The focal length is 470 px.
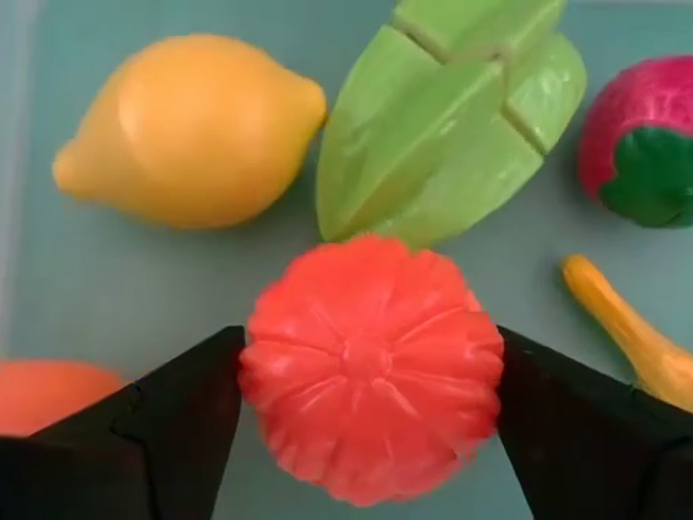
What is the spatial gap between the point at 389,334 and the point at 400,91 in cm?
5.4

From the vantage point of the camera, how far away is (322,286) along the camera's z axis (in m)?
0.09

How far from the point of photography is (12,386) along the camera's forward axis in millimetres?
74

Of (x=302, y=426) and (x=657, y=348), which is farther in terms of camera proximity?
(x=657, y=348)

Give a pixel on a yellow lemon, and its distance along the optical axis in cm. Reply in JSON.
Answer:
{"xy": [189, 130], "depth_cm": 9.1}

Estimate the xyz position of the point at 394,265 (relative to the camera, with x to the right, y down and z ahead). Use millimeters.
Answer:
(9, 1, 90)

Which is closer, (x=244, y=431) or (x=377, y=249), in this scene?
(x=377, y=249)

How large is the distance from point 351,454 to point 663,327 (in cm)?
11.4

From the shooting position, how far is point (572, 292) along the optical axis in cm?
13.8

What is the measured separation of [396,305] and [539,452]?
3.3cm

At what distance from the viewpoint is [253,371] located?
8.4 centimetres

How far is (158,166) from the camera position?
9.1cm

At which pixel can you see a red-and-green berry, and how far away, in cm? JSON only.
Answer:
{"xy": [672, 137], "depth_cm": 11.5}

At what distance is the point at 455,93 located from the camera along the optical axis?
10.2 centimetres

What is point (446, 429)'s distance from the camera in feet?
0.27

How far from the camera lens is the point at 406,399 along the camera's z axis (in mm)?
81

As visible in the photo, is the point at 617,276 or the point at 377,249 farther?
the point at 617,276

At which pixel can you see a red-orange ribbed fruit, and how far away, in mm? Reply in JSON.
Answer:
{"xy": [368, 369], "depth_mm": 81}

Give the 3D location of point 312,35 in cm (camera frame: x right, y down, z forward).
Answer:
(-1.1, -6.8, 14.2)

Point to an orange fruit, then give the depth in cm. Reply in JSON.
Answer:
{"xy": [2, 397], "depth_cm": 7.2}

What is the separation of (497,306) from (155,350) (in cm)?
9.6
